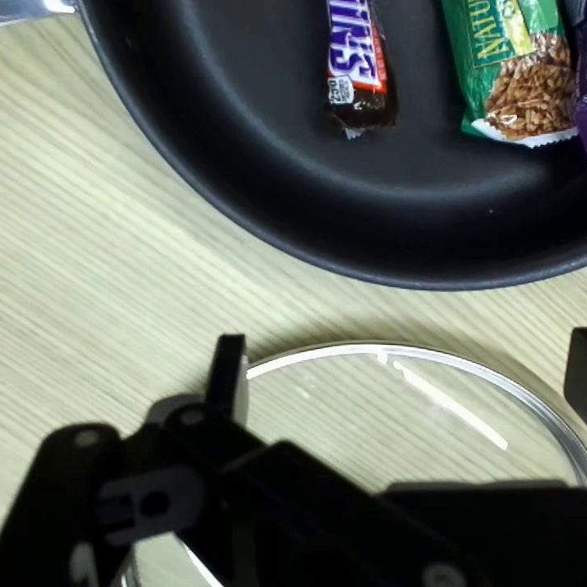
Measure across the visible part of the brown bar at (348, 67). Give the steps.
Physical size ≈ 2.3 cm
Endpoints: (327, 70), (386, 62)
Size in the image = sqrt((386 - 327)^2 + (70 - 62)^2) = 60 px
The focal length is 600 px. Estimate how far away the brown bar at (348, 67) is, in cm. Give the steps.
Distance = focal length * physical size / size in the image = 600 * 2.3 / 60 = 23.0 cm
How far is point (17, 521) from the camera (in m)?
0.086
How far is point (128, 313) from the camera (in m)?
0.300
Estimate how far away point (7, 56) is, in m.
0.264
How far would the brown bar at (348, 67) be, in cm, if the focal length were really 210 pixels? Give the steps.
Distance = focal length * physical size / size in the image = 210 * 2.3 / 60 = 8.0 cm
